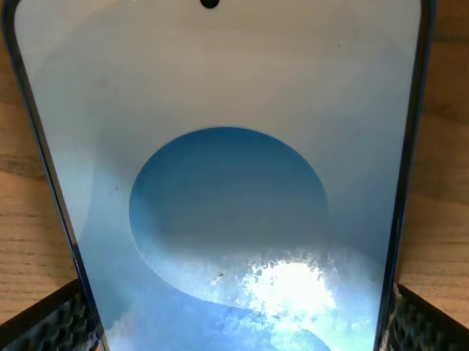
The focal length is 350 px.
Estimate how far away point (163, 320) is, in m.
0.087
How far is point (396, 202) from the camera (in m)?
0.078
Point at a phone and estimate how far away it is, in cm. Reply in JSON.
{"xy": [223, 98], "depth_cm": 6.6}
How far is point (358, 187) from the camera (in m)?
0.074
